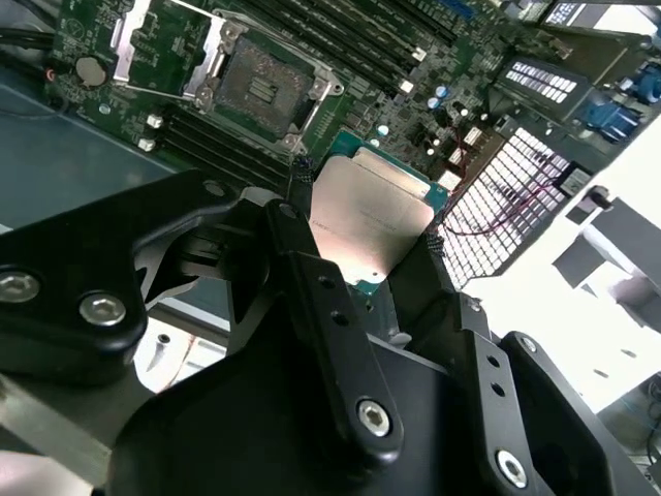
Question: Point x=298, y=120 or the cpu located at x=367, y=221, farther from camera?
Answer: point x=298, y=120

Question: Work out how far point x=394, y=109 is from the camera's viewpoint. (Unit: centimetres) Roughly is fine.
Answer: 31 cm

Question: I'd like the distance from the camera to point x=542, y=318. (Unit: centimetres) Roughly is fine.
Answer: 44 cm

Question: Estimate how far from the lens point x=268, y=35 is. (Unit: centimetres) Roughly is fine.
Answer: 28 cm

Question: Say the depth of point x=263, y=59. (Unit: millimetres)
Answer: 290 mm

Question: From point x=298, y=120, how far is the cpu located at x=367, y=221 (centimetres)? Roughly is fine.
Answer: 19 cm

